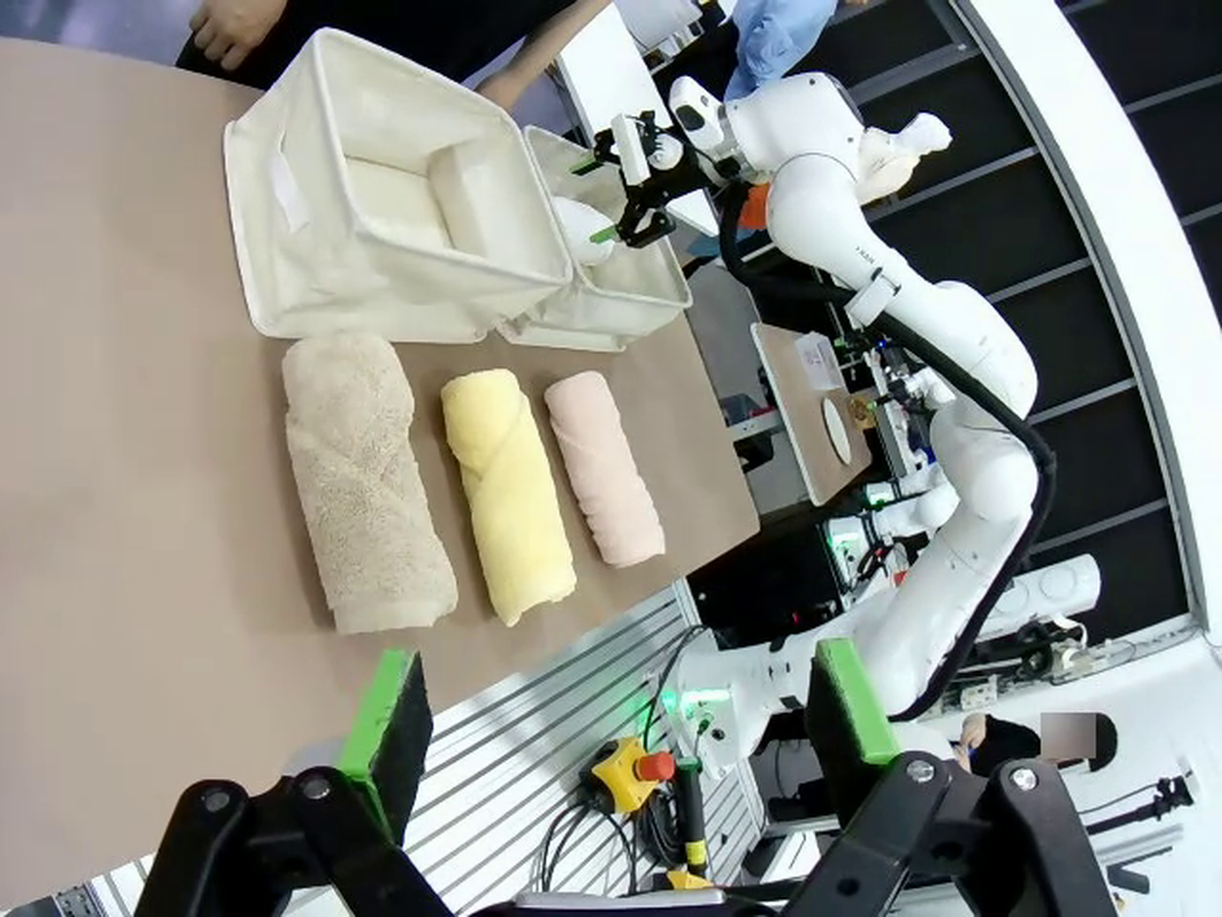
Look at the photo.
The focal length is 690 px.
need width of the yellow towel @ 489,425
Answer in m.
About 0.074 meters.
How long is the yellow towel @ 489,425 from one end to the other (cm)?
20.5 centimeters.
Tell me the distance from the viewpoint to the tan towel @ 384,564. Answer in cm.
Close to 42.2 centimeters.
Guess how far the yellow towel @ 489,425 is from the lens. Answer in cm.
58.5 centimeters, roughly.
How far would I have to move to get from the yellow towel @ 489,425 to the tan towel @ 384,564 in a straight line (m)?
~0.195 meters
